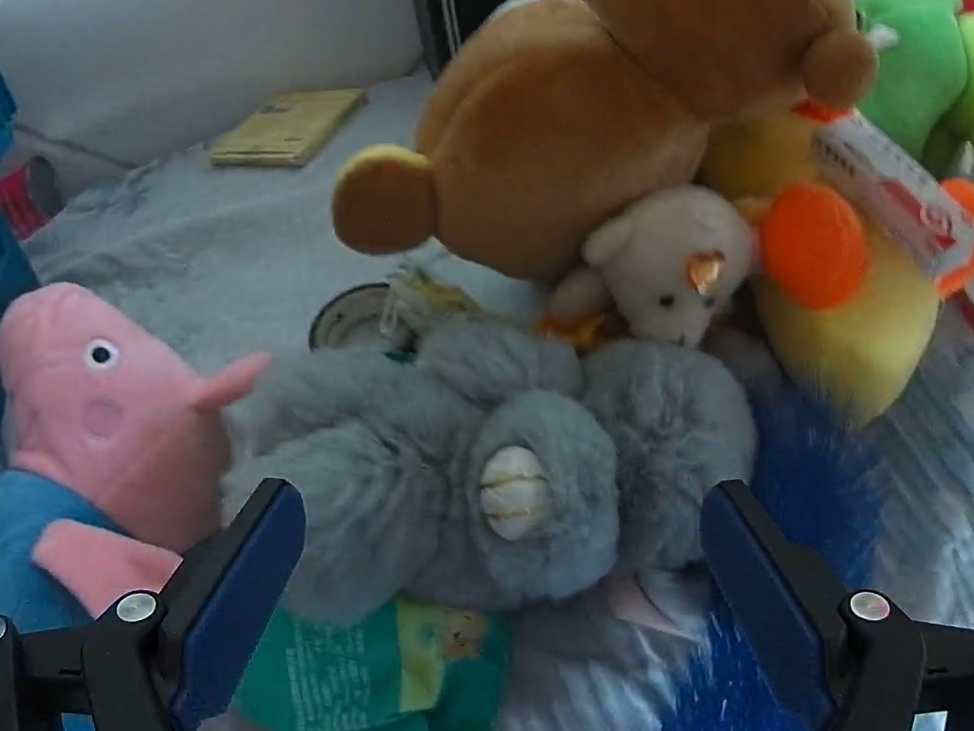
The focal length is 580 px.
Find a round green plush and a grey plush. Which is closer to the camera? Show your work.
Round green plush: at (925, 72), depth ≈ 22.4 cm
Grey plush: at (633, 429), depth ≈ 14.8 cm
Depths: 14.8 < 22.4
Closer: grey plush
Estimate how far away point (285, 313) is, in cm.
29.5
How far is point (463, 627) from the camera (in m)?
0.16
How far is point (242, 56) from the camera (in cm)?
44.2
